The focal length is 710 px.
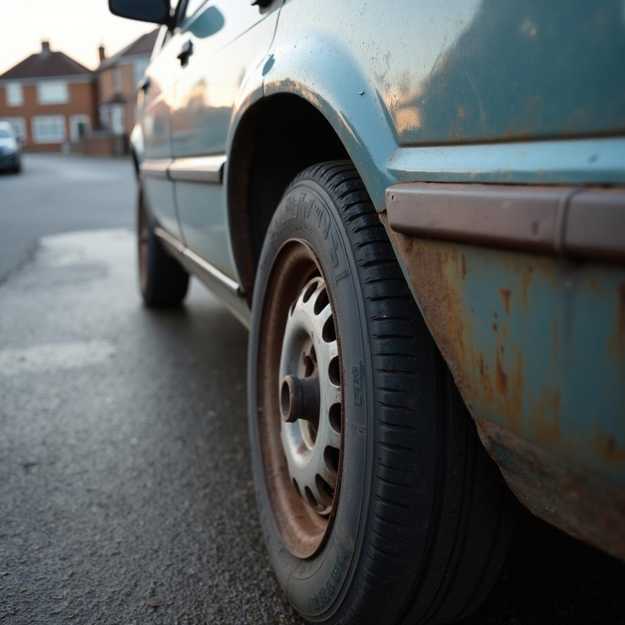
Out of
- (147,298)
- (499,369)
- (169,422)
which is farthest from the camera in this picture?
(147,298)

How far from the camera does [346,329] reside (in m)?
1.32

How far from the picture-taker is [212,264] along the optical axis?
8.94 feet

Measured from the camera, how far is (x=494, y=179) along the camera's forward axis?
94 cm

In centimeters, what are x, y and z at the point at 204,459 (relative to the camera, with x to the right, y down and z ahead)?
(-39, 53, 256)

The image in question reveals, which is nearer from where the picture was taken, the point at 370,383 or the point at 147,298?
the point at 370,383

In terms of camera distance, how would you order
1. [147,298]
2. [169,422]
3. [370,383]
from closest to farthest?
[370,383]
[169,422]
[147,298]

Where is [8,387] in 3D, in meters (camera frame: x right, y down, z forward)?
(-1.43, 0.35, 3.34)

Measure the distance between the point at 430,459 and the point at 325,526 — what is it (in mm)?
483

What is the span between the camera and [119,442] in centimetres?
271

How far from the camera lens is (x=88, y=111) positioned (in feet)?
196

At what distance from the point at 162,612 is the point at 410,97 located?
1282mm

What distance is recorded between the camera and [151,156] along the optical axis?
379cm

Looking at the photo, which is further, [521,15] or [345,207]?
[345,207]

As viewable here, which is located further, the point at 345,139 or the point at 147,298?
the point at 147,298

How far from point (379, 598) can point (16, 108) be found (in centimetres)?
6627

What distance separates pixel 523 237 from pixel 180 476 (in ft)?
5.97

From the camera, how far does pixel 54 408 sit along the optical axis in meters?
3.07

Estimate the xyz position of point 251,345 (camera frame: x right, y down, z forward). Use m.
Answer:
(-0.17, 0.09, 1.99)

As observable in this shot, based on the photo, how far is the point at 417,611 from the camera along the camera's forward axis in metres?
1.36

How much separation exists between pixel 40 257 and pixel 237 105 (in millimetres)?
5832

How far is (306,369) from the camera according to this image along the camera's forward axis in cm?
175

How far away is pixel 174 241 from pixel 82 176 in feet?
66.1
